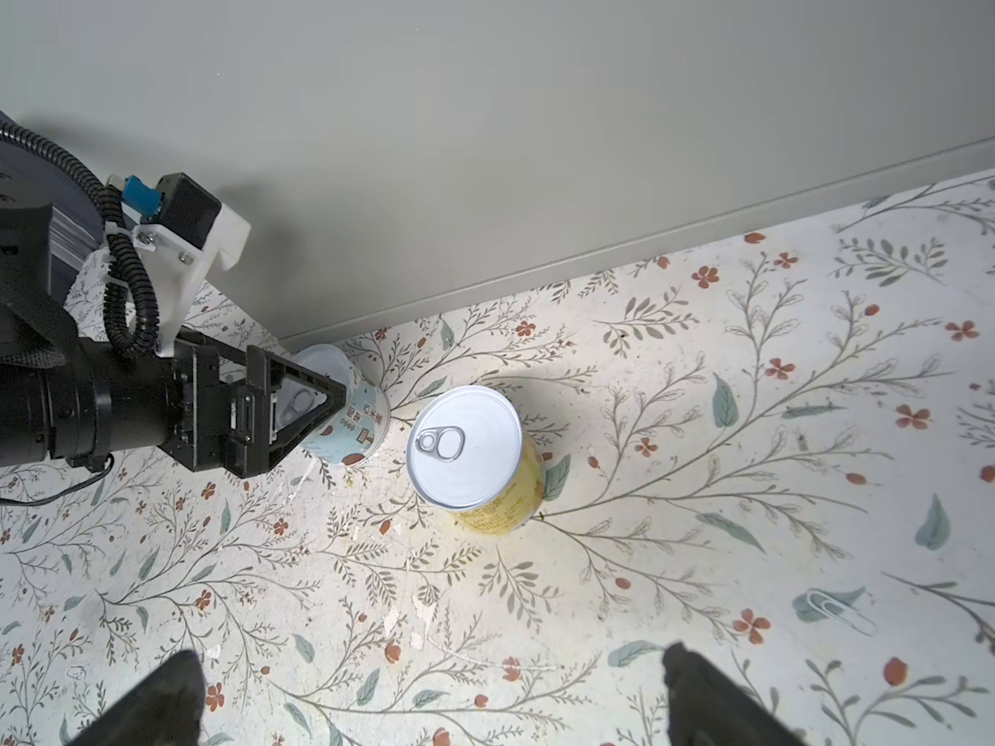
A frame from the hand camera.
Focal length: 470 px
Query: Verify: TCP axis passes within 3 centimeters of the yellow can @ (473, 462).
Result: nope
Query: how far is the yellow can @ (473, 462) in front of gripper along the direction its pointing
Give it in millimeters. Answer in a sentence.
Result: Projected onto the approach axis, the distance from the fingertips to the yellow can @ (473, 462) comes to 172 millimeters.
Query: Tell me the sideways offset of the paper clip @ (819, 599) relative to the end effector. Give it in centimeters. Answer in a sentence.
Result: Measured sideways from the fingers, the position of the paper clip @ (819, 599) is 19 centimeters right.
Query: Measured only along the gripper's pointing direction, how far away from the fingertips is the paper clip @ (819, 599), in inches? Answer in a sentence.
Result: Projected onto the approach axis, the distance from the fingertips to the paper clip @ (819, 599) comes to 4 inches.
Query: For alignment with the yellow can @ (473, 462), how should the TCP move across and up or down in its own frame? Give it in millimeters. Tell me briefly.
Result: Shift 24 millimeters right and 64 millimeters down.
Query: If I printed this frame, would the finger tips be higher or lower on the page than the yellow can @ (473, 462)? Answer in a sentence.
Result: In the frame, the finger tips appear lower than the yellow can @ (473, 462).
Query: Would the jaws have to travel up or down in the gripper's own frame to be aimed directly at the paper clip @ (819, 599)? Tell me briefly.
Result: You'd move down.
